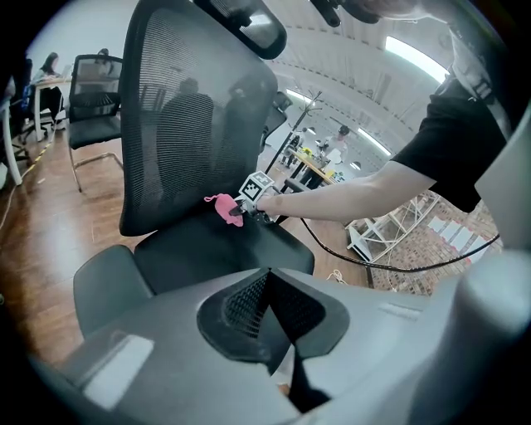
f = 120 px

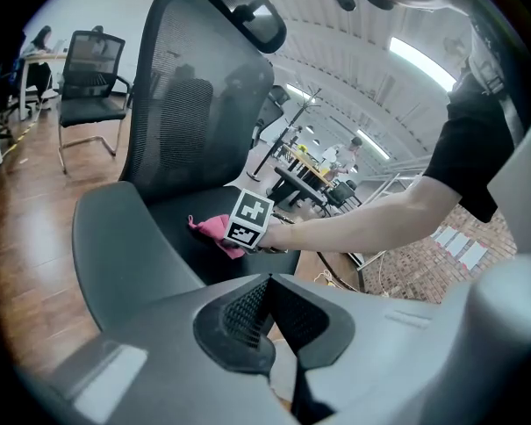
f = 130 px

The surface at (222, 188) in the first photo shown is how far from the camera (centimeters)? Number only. 38.0
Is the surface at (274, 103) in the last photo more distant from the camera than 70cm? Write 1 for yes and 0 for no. 1
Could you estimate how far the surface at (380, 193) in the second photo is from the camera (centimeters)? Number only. 225.3
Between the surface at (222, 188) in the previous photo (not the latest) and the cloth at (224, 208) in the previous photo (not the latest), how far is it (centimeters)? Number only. 7.0
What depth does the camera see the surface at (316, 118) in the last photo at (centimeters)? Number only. 393.8
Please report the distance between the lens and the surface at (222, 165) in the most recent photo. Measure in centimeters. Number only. 42.6
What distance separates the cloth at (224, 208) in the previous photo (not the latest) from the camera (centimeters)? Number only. 41.6
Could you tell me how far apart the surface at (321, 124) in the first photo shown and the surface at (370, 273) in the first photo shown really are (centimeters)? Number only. 472.8
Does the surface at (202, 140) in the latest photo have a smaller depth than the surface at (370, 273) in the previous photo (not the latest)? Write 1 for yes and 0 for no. 1
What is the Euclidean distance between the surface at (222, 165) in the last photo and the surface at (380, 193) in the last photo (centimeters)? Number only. 314.7
